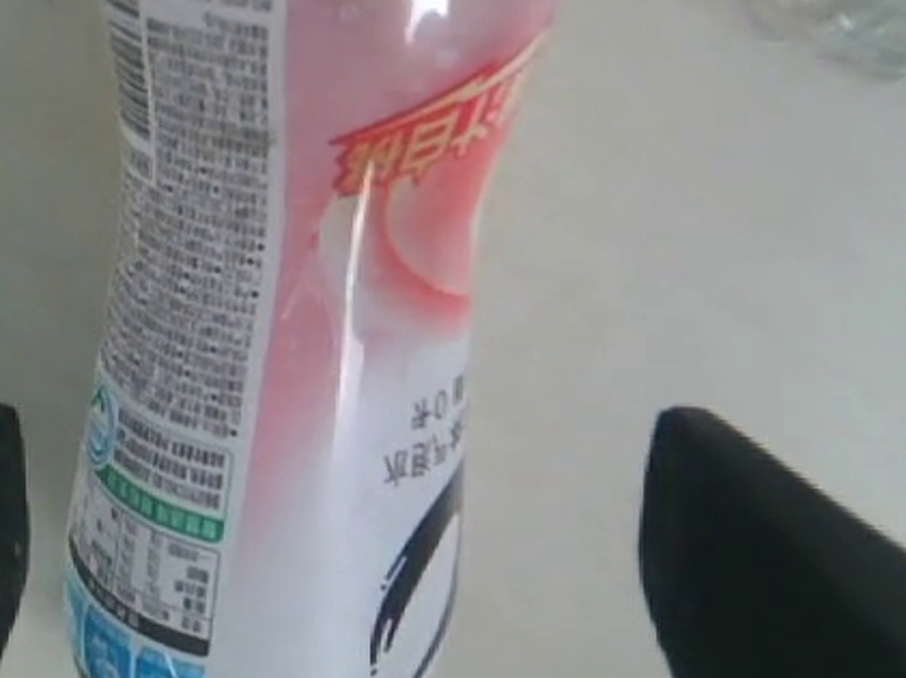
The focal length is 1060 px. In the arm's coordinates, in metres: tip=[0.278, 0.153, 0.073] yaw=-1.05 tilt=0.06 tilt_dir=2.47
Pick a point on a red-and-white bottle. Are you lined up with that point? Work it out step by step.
Red-and-white bottle: at (295, 255)
Spot straight below the gripper: (352, 372)
Gap right in the picture ≈ -0.008 m
Gap up in the picture ≈ 0.017 m
Picture right, in the arm's axes = (cos(yaw), sin(yaw)) = (cos(-1.05), sin(-1.05)) = (0.498, -0.867)
Picture up, in the arm's axes = (-sin(yaw), cos(yaw)) = (0.867, 0.498)
Move = gap right * picture right + gap up * picture up = -0.008 * (0.498, -0.867) + 0.017 * (0.867, 0.498) = (0.011, 0.015) m
New position = tip + move = (0.278, 0.153) + (0.011, 0.015) = (0.289, 0.168) m
Length of the move = sqrt(0.011^2 + 0.015^2) = 0.019 m
Lined up (within 0.02 m)? 0.019 < 0.02, so yes
